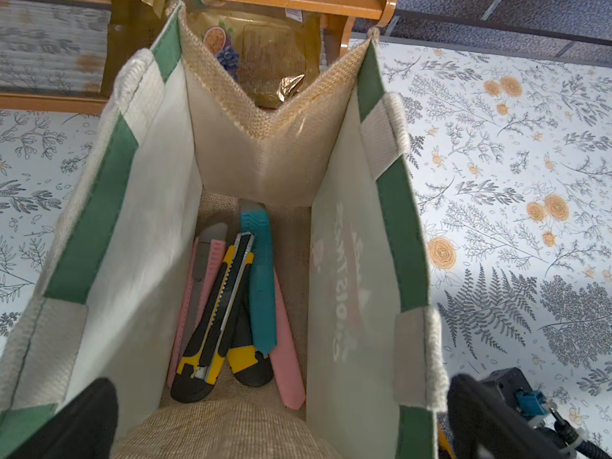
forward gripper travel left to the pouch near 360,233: 0.14 meters
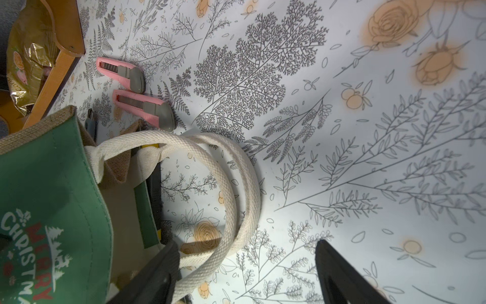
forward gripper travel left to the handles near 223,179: 0.08 meters
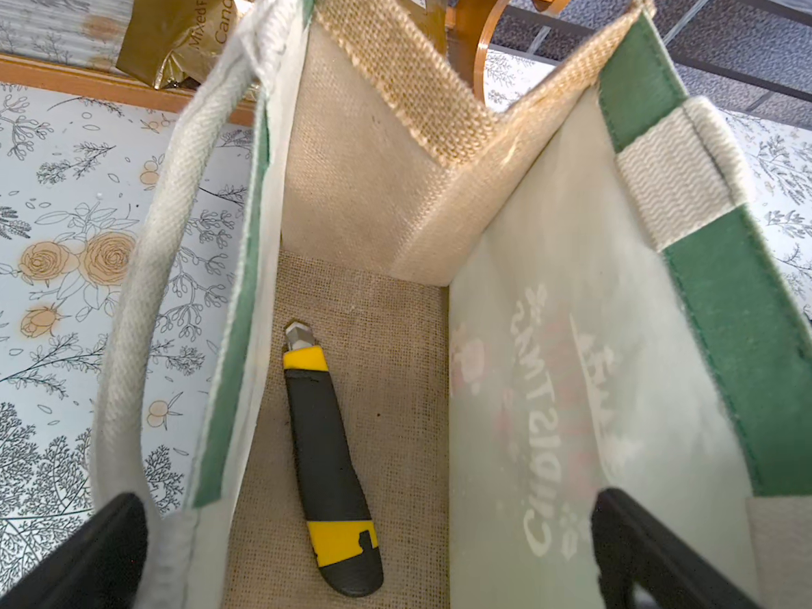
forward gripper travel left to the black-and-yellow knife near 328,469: 0.13 meters
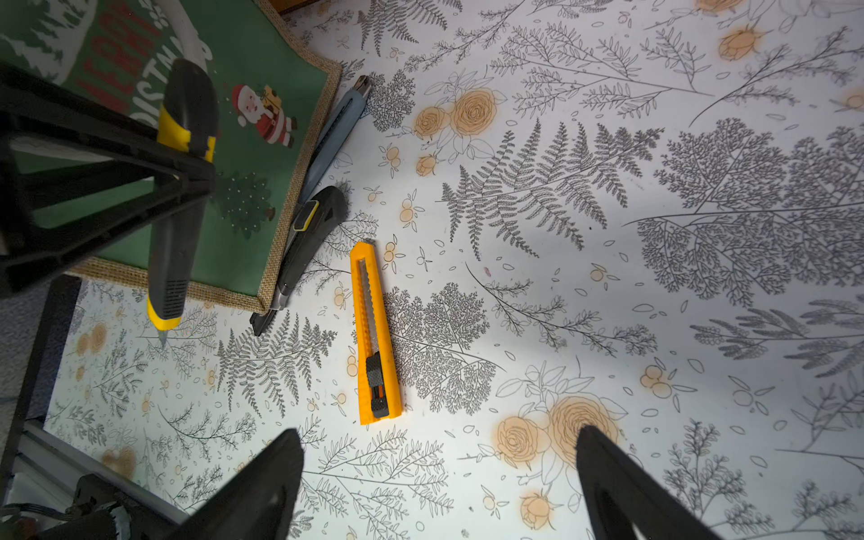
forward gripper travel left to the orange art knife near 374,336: 0.14 meters
